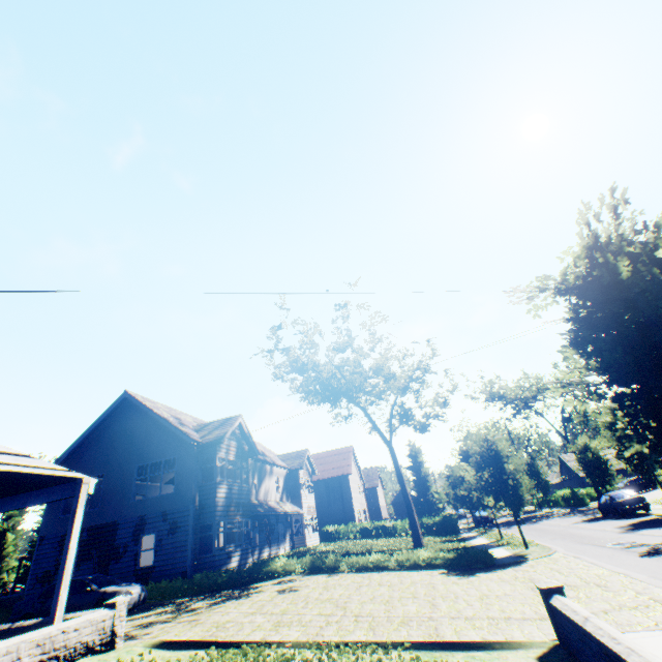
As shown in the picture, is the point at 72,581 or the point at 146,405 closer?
the point at 72,581

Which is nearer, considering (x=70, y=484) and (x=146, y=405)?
(x=70, y=484)

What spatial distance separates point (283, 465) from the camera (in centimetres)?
3125

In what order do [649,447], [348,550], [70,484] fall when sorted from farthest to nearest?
[348,550] → [70,484] → [649,447]

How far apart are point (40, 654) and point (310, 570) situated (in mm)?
12406

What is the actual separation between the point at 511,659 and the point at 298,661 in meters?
4.19

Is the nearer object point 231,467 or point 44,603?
point 44,603

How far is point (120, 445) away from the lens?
2123 cm

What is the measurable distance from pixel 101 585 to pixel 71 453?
11.2 m

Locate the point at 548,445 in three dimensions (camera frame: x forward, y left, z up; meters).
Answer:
(59.91, -39.41, -20.69)

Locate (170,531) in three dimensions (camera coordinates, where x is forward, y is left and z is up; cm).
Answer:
(1794, 872, -1085)

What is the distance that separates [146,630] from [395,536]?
32188 millimetres

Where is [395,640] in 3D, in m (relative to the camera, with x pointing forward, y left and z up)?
(7.54, -1.47, -7.06)

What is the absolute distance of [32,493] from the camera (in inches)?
378

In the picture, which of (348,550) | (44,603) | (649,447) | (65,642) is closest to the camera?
(649,447)

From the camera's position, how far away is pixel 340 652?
23.2 ft

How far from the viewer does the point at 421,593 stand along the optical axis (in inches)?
443

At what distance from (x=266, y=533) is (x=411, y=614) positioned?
1965 centimetres

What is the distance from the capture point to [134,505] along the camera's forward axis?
19.1 metres

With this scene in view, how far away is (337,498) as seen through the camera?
140 feet

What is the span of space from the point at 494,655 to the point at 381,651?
7.53 ft

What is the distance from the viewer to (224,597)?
13438mm

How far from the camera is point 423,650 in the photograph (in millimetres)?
7055
